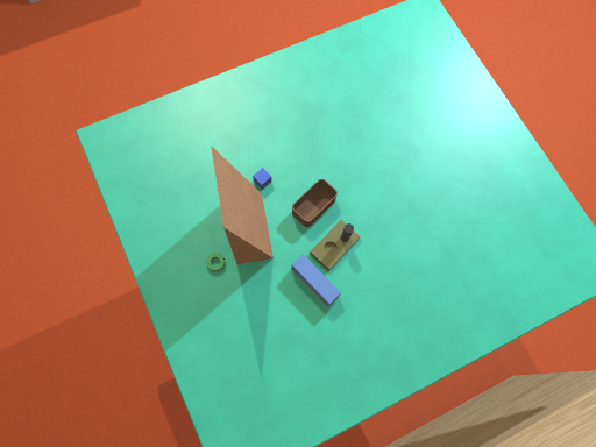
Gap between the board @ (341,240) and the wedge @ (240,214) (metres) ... 0.060
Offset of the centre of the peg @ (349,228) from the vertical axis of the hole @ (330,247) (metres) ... 0.030
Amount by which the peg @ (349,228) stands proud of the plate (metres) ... 0.052
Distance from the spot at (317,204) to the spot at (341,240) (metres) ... 0.077
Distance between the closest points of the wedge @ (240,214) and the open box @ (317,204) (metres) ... 0.044
